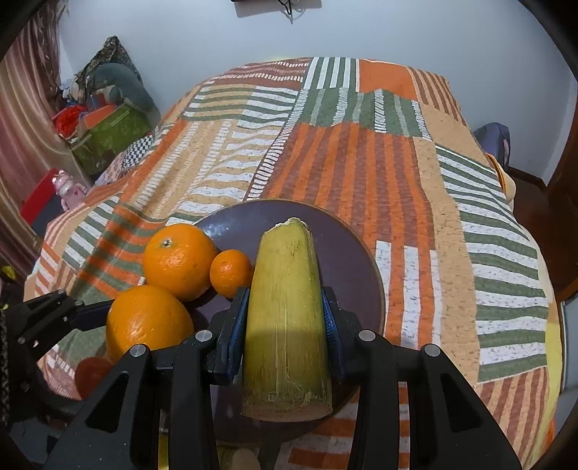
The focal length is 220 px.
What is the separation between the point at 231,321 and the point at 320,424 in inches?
3.46

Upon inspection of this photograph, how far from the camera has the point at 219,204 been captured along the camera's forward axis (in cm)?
22.4

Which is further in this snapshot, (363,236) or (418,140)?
(418,140)

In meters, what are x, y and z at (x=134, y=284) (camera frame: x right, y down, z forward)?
(-0.152, 0.046, 0.190)

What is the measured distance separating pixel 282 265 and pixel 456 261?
146 millimetres

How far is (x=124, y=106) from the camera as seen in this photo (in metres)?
0.978

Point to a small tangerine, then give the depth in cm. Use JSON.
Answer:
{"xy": [230, 273], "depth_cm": 14.4}

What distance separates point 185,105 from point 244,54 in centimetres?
88.5

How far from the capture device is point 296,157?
24.5 cm

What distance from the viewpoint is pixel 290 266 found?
108 millimetres

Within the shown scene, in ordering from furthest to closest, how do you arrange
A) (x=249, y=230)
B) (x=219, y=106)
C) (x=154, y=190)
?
(x=219, y=106) → (x=154, y=190) → (x=249, y=230)

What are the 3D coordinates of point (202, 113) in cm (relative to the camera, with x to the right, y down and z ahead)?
(-14.1, -22.1, 32.9)

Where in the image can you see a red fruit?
(92,374)

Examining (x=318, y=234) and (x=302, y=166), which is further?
(x=302, y=166)

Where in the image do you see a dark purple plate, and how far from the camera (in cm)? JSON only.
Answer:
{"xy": [343, 250], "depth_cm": 15.4}

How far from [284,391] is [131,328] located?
0.091 meters

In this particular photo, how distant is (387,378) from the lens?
5.4 centimetres

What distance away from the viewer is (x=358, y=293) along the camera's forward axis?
0.433ft

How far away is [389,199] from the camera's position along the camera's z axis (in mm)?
194

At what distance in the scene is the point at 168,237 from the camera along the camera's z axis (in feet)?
0.500
